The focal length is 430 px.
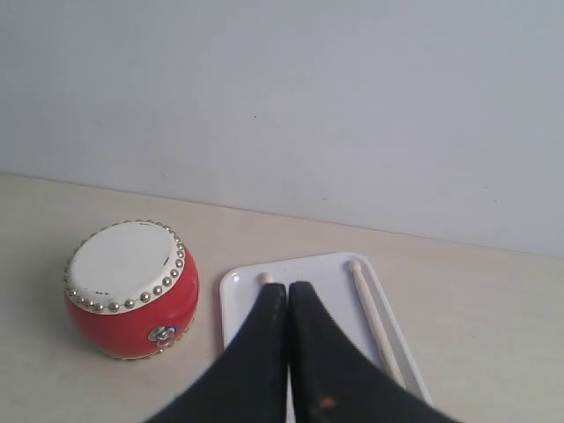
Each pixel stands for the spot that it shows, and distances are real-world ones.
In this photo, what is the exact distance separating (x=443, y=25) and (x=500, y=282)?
12.83 inches

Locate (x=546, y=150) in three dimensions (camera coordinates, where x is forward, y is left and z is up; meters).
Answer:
(0.491, -0.298, 0.050)

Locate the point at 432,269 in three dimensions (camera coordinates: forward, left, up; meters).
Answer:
(0.573, -0.200, -0.098)

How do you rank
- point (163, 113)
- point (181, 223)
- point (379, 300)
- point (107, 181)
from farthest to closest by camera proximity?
point (107, 181)
point (181, 223)
point (163, 113)
point (379, 300)

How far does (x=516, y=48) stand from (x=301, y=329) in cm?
44.2

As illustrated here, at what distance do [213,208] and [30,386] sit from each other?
0.32m

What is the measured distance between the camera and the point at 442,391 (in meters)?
0.45

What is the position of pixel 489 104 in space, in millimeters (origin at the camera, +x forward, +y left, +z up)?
(472, -226, 97)

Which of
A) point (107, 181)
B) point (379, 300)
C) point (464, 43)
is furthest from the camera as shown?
point (107, 181)

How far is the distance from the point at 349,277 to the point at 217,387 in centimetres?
50.9

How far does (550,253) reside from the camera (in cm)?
58.6

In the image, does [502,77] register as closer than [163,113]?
Yes

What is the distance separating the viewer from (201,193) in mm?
674

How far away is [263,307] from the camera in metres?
0.10

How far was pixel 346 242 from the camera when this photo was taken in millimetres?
612

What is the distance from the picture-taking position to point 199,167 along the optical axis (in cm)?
64.0

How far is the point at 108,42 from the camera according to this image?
0.54 m

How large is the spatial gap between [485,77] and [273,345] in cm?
45.3

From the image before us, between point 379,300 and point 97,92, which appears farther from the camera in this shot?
point 97,92

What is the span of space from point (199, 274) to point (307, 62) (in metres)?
0.30

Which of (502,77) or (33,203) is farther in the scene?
(33,203)

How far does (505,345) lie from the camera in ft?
1.61

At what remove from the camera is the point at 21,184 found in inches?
28.66
